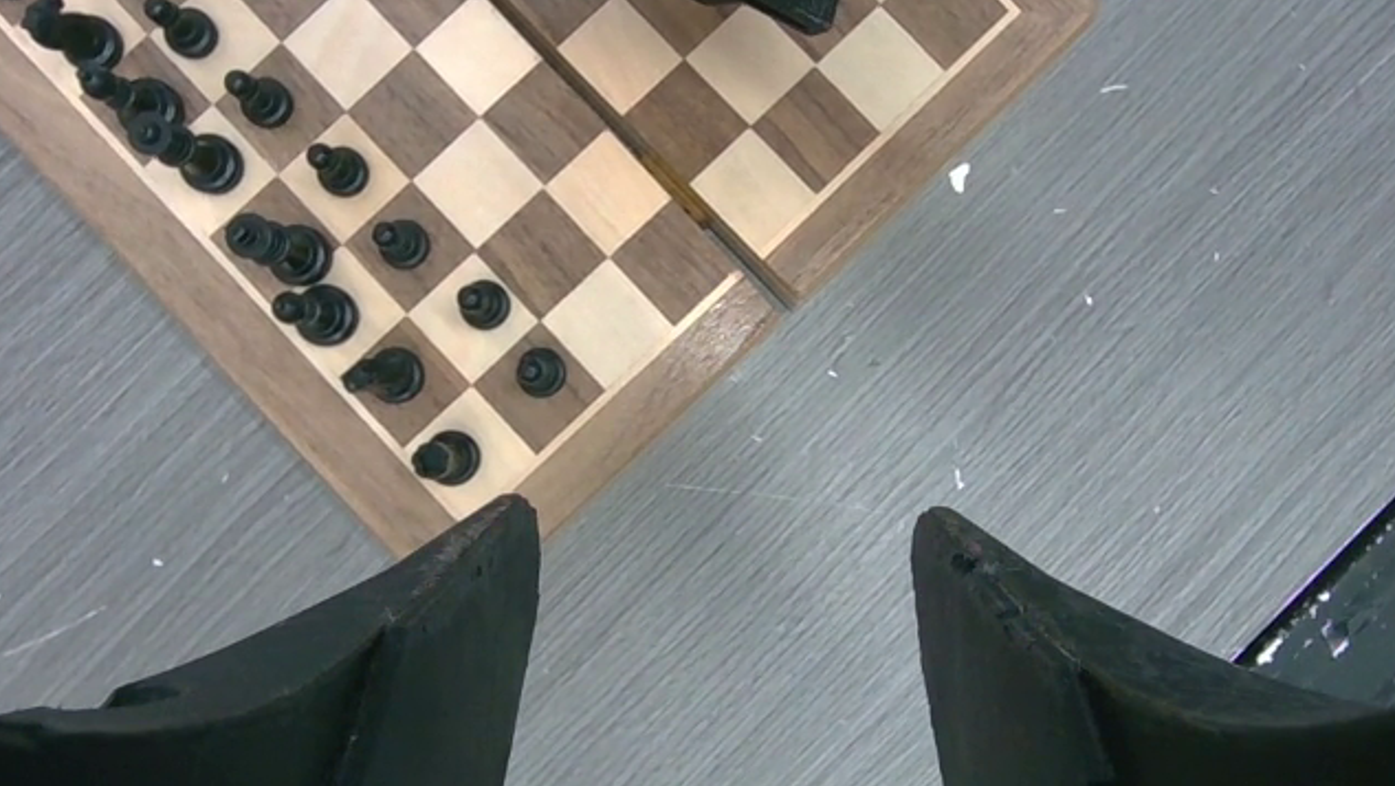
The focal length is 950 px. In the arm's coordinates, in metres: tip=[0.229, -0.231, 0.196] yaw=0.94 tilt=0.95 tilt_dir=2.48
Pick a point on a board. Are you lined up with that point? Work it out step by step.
Board: at (533, 164)
Where the gripper would land if lowered straight down: (711, 501)
Gap right in the picture: about -0.057 m
Gap up in the picture: about 0.108 m
Picture right, in the arm's axes = (cos(yaw), sin(yaw)) = (cos(0.94), sin(0.94)) = (0.590, 0.808)
Picture up, in the arm's axes = (-sin(yaw), cos(yaw)) = (-0.808, 0.590)
Move = gap right * picture right + gap up * picture up = -0.057 * (0.590, 0.808) + 0.108 * (-0.808, 0.590) = (-0.121, 0.018) m
New position = tip + move = (0.229, -0.231) + (-0.121, 0.018) = (0.108, -0.213) m
Length of the move = sqrt((-0.121)^2 + 0.018^2) = 0.122 m
Lined up (within 0.02 m)? 0.122 >= 0.02, so no
